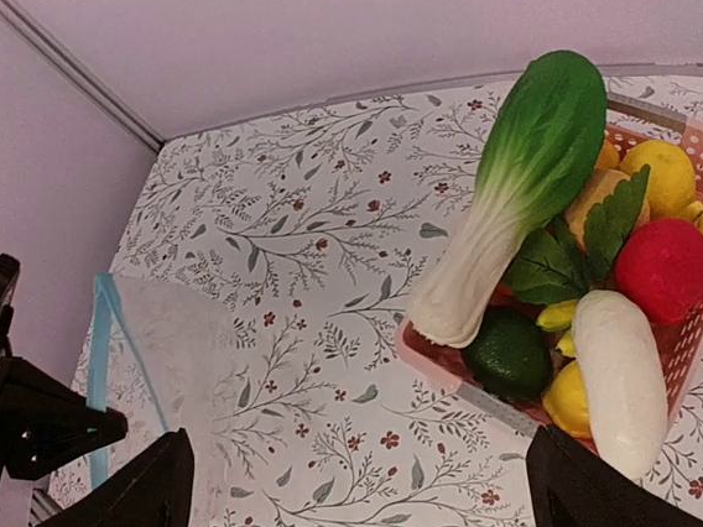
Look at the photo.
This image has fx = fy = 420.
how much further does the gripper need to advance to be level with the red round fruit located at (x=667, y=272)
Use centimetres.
Around 13.2 cm to go.
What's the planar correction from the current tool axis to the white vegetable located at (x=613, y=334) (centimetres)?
In the gripper's own frame, pointing the fingers straight at the white vegetable located at (x=613, y=334) calls for a shift of 15.7 cm to the right and 5.8 cm down.
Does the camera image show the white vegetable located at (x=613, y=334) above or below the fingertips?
The white vegetable located at (x=613, y=334) appears above the fingertips in the camera image.
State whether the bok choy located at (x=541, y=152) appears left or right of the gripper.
For the bok choy located at (x=541, y=152), it's right.
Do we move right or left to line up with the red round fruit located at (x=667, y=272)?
Right.
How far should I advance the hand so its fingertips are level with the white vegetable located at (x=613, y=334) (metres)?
Still 0.112 m.
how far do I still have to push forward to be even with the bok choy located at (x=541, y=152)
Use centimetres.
Approx. 20.1 cm.
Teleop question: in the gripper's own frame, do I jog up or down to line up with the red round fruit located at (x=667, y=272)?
For pointing at the red round fruit located at (x=667, y=272), the required vertical shift in the tool frame is down.
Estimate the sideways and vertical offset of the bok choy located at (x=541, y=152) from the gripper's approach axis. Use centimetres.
In the gripper's frame, pointing the fingers straight at the bok choy located at (x=541, y=152) calls for a shift of 12.6 cm to the right and 2.9 cm up.
